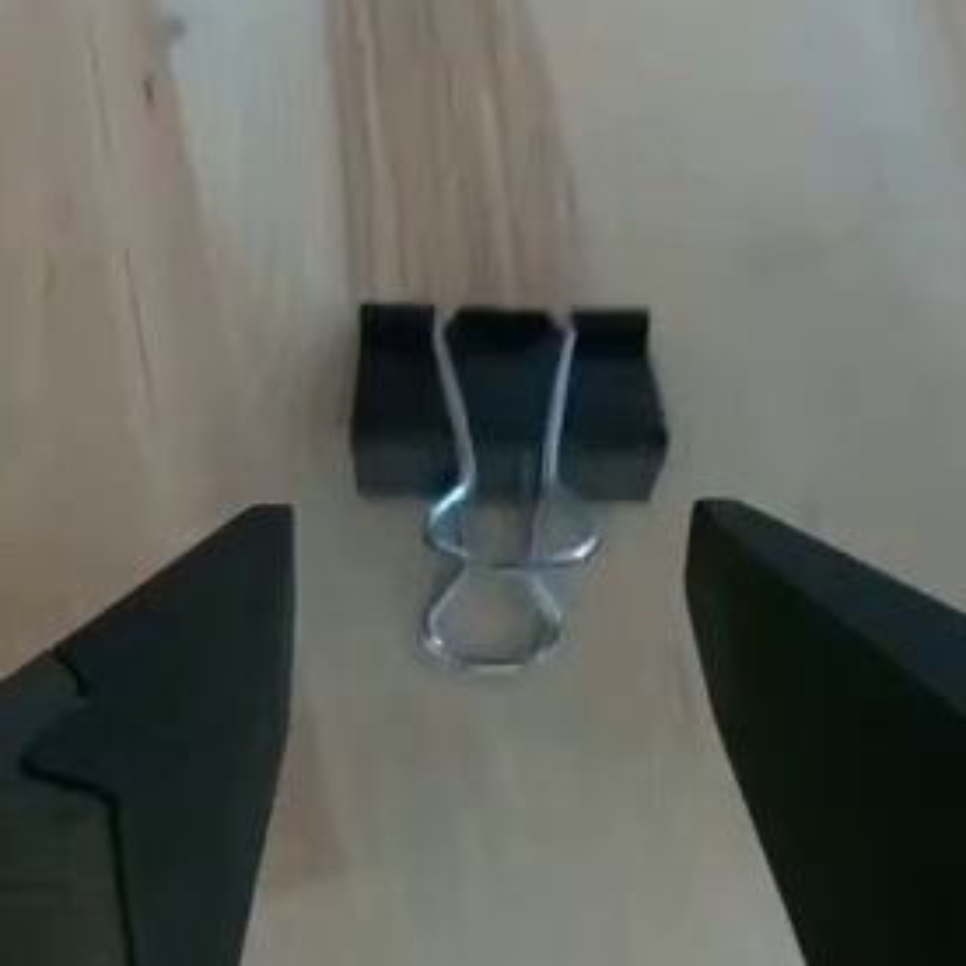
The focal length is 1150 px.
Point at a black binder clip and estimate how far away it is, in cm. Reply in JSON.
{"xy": [509, 397], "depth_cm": 12.5}
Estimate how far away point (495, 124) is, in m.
0.139
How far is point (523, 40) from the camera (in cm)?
14.1
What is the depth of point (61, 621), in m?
0.133
